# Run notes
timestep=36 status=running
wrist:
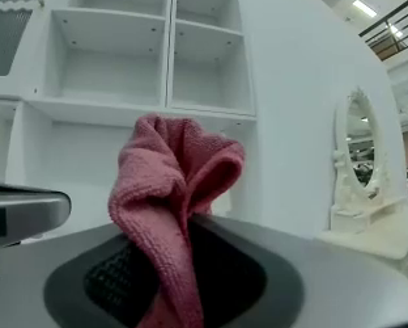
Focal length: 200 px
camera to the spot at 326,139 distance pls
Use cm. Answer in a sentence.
The camera is 103.9 cm from the spot at 326,139.

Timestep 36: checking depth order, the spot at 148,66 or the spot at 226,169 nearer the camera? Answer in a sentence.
The spot at 226,169 is the nearer one.

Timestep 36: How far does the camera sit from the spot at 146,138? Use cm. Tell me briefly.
Close to 11.2 cm.

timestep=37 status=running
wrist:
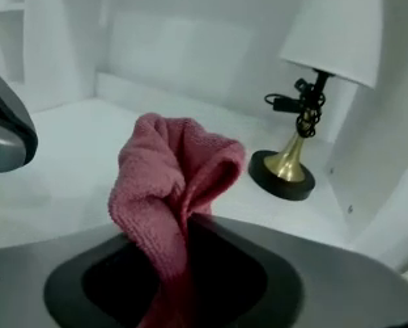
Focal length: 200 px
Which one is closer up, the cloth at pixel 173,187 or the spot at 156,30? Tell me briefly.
Closer: the cloth at pixel 173,187

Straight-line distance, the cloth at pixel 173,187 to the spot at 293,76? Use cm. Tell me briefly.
About 43.8 cm, straight-line.

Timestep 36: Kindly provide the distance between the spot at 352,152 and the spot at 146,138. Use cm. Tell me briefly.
Approximately 131.9 cm.

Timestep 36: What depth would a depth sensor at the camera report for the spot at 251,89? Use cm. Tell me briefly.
Depth: 60.0 cm.

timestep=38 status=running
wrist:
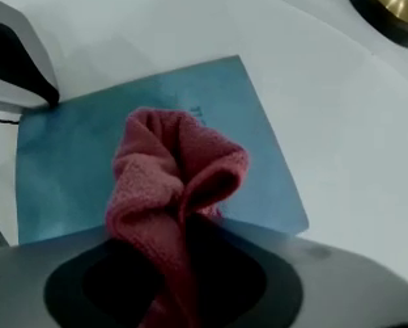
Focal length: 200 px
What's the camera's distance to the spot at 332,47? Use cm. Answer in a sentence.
Its depth is about 17.7 cm.

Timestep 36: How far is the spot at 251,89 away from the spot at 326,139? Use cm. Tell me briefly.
Roughly 70.3 cm.

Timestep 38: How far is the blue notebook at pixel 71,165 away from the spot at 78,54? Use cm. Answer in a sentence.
I'd say 12.2 cm.

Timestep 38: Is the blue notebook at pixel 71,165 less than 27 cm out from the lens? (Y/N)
Y

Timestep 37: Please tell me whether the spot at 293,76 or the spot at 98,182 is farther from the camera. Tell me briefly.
The spot at 293,76, I'd say.

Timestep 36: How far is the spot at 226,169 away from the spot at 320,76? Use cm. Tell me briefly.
Around 131.2 cm, point to point.

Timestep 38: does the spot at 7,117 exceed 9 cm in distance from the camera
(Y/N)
Y

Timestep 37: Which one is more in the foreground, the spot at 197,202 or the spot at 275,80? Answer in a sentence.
That's the spot at 197,202.

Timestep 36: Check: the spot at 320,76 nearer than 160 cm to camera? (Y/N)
Y

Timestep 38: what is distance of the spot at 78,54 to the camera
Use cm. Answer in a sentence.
The spot at 78,54 sits about 15.9 cm away.

